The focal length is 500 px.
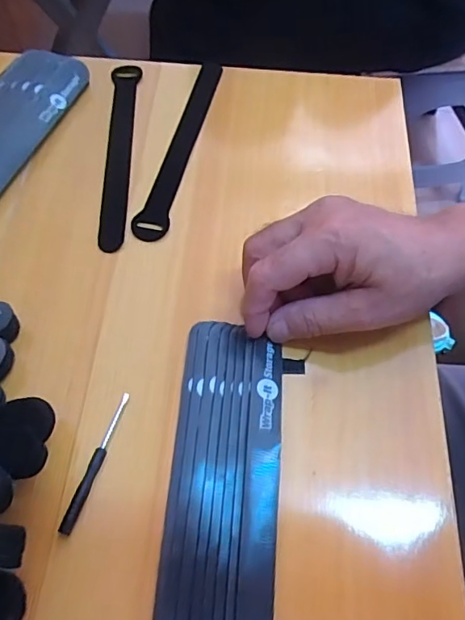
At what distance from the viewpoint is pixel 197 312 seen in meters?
0.32

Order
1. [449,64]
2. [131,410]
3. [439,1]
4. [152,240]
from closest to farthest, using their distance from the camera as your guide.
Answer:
[131,410], [152,240], [439,1], [449,64]

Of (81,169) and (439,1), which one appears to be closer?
(81,169)

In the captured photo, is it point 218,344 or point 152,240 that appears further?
point 152,240

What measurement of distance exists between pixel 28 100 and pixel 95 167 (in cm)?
7.9

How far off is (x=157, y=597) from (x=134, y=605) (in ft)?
0.04

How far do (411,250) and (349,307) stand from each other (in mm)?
46

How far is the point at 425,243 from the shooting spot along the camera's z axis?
27.9 centimetres

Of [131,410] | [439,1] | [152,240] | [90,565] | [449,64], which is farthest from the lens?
[449,64]

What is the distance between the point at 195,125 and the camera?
0.41 m

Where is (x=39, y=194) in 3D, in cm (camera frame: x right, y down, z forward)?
(-14.4, -8.6, 37.0)

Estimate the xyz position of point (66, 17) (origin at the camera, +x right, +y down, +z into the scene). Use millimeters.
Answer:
(-228, -401, 681)

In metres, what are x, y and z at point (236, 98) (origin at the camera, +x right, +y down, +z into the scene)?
(0.003, -0.178, 0.417)

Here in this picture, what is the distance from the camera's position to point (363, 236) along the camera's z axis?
0.27m

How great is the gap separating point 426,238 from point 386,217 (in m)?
0.03

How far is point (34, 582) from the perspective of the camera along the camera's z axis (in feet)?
0.80

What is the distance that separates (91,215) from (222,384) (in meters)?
0.16

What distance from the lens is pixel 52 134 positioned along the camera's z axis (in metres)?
0.40

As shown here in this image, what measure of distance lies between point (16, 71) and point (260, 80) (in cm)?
20.3

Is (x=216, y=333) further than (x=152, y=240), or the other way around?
(x=152, y=240)

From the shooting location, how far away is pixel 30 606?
23.9cm

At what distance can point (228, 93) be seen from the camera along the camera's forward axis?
41.7 centimetres

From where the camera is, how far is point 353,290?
0.934 ft
